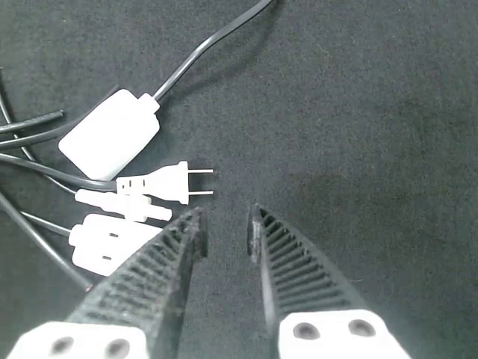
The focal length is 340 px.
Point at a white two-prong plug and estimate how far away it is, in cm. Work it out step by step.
Location: (166, 183)
Edges: (162, 199), (168, 166)
Size in the image = sqrt((168 - 162)^2 + (199 - 166)^2) = 34 px
Actual size: about 1.8 cm
Depth = focal length * actual size / size in the image = 340 * 1.8 / 34 = 18.0 cm
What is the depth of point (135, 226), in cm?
17.6
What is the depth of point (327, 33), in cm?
21.7
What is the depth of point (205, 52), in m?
0.212
